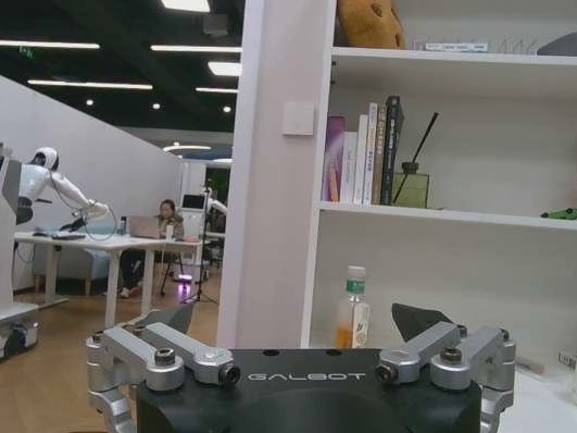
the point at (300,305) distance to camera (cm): 119.4
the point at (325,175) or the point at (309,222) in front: point at (325,175)
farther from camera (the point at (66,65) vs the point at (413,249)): point at (66,65)
